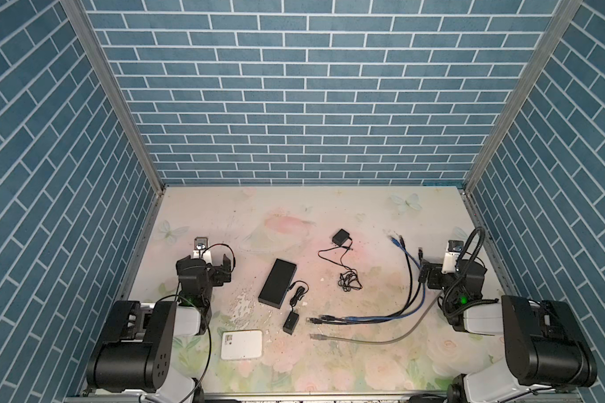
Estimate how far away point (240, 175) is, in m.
1.255
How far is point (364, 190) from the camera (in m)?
1.243
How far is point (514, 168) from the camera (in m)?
1.017
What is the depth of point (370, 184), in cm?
127.8
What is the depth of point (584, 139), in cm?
76.9
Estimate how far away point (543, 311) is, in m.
0.534
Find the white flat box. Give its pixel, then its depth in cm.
(235, 344), 84.4 cm
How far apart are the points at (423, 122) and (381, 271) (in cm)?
50.6
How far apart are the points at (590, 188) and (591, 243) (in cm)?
12.7
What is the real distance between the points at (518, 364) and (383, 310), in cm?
47.1
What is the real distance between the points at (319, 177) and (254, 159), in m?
0.259
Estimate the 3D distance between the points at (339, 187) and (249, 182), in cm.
35.4
